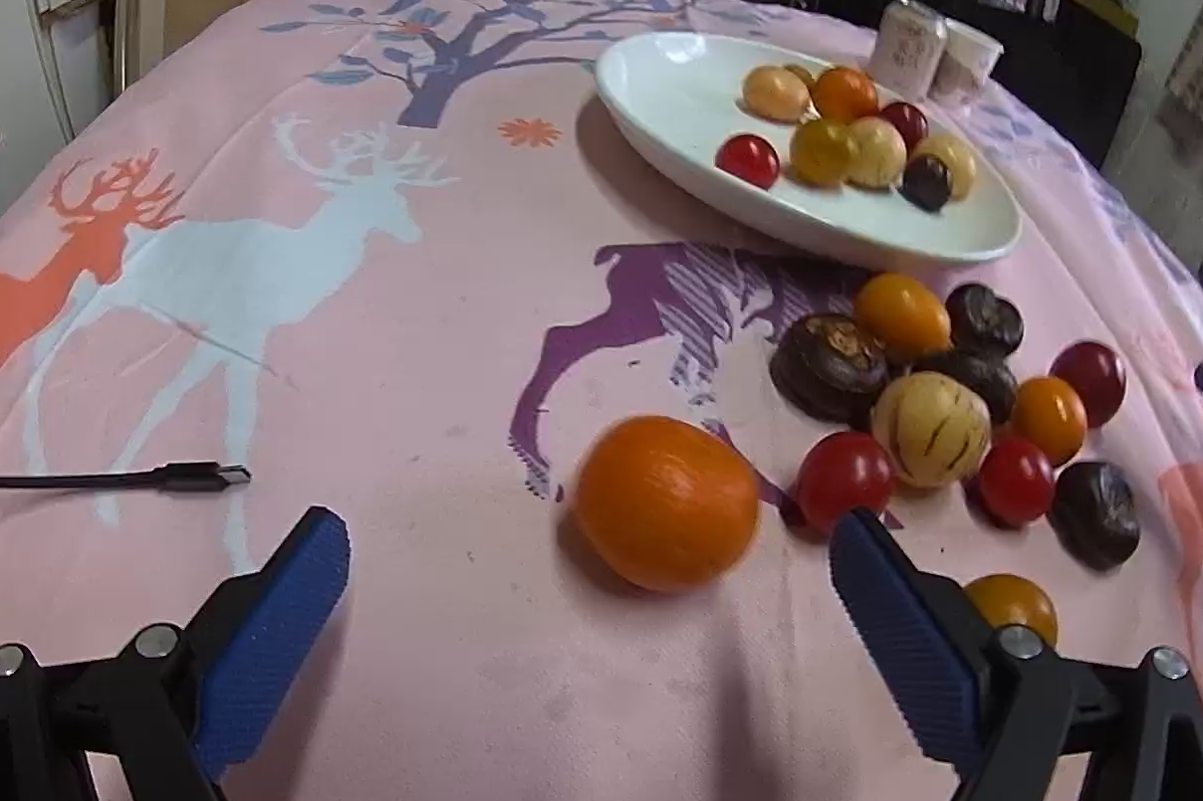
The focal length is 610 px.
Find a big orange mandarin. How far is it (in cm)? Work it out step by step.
Position in the image: (665, 501)
Opposite edges: (583, 464), (748, 546)
Span in pixels = √((748 - 583)² + (546 - 464)²) = 184 px
Real span ≈ 4.3 cm
Depth = focal length · real span / span in pixels = 610 · 4.3 / 184 = 14.3 cm
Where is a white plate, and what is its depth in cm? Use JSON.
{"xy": [671, 89], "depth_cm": 35.7}
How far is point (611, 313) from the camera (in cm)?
22.3
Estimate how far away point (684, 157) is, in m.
0.237
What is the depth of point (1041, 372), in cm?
23.7
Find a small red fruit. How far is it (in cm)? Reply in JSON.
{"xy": [748, 156], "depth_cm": 26.2}
